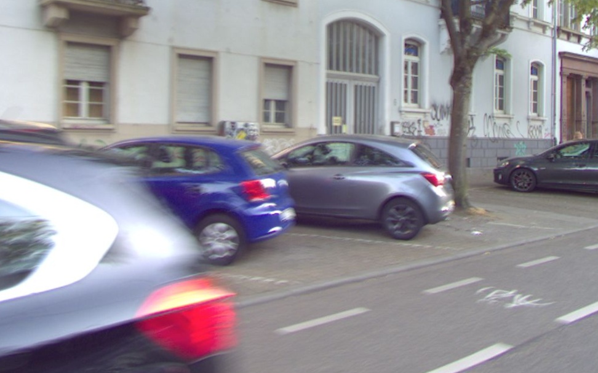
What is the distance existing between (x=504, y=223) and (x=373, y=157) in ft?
10.4

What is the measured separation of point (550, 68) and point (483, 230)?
655 inches

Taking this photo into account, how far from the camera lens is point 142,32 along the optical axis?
12166 mm

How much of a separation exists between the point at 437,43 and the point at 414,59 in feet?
3.42

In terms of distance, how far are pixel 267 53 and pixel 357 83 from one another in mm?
3561

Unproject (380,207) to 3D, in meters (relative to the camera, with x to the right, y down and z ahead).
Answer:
(1.20, 0.29, 9.26)

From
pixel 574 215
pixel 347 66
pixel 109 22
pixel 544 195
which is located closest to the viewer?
pixel 109 22

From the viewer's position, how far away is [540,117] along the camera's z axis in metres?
24.1

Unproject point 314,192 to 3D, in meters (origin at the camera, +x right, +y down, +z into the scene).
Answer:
(0.23, 0.07, 9.52)

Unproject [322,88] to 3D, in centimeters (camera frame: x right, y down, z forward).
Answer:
(61, -247, 1591)

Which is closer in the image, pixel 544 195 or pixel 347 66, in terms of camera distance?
pixel 544 195

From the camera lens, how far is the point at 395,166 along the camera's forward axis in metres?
9.19

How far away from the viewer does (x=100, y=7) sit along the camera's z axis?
1090cm

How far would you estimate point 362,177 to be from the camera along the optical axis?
9293 millimetres

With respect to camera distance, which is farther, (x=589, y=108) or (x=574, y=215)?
(x=589, y=108)

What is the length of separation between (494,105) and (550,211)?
9.64 meters

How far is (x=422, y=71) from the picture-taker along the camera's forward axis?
19.1 metres

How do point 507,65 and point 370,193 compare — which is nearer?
point 370,193

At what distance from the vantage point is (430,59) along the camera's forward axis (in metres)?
19.1

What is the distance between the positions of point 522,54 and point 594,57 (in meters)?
5.93

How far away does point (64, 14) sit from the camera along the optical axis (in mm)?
10794

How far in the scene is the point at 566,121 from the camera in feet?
84.2

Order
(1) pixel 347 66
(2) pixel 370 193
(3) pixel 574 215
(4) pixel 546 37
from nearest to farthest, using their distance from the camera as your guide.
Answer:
1. (2) pixel 370 193
2. (3) pixel 574 215
3. (1) pixel 347 66
4. (4) pixel 546 37
